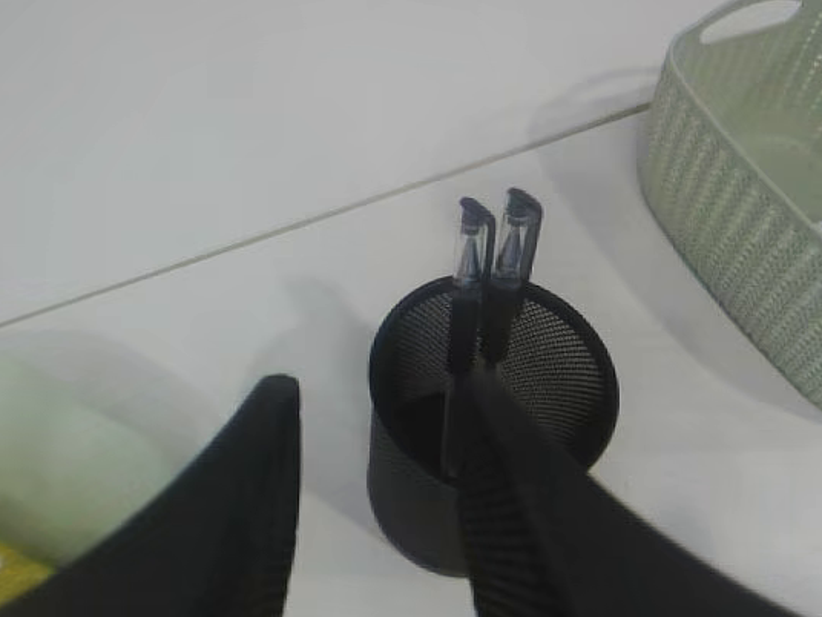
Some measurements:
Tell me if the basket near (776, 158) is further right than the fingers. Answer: Yes
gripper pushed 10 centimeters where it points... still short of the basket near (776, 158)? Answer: Yes
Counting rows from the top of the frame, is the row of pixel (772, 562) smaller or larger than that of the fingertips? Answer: Larger
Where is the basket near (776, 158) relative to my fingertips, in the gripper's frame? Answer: 24.1 centimeters right, 5.1 centimeters down and 34.1 centimeters forward
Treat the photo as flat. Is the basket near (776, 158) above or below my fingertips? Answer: Above
